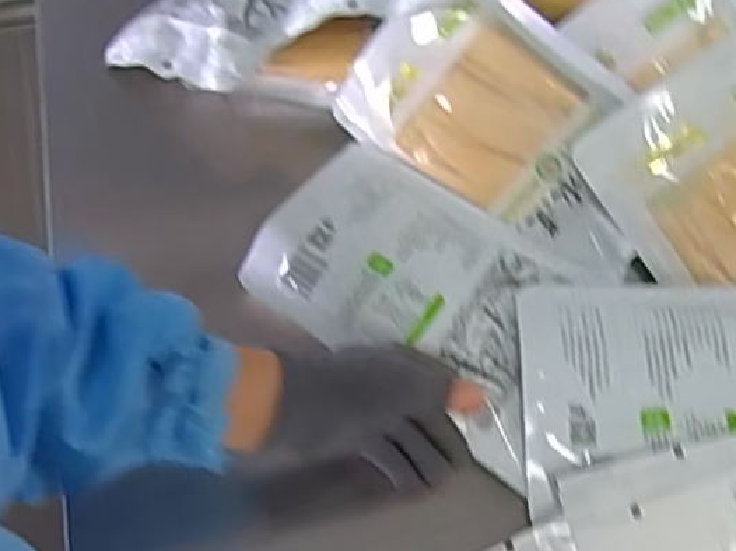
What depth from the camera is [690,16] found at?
55.1 cm

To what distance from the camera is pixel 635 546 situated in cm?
48.4

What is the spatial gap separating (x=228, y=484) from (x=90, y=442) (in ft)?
0.694

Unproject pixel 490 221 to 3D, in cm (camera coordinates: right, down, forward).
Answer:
(8.8, -3.9, 59.4)

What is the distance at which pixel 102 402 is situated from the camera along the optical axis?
0.380 meters

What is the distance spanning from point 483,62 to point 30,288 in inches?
14.33

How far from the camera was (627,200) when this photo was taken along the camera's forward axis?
0.564 m

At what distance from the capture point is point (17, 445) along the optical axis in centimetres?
36.1

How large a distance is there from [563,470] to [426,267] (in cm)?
16.1

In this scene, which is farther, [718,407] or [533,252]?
[533,252]

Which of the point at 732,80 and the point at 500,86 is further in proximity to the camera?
the point at 500,86

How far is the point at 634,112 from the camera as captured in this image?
1.789 feet

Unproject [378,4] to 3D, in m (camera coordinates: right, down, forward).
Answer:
(0.008, -0.200, 0.601)

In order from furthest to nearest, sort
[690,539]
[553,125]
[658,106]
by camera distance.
1. [553,125]
2. [658,106]
3. [690,539]

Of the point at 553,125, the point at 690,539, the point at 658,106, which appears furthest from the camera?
the point at 553,125

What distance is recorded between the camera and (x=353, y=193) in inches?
23.42

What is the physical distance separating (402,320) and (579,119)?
19.6 cm

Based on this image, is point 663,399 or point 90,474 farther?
point 663,399

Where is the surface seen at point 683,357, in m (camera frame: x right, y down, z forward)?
(0.204, 0.053, 0.537)

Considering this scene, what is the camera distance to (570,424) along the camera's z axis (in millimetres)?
531

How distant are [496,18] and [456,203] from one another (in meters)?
0.135

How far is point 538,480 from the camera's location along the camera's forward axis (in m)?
0.526

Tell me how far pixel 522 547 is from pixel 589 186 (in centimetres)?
24.6
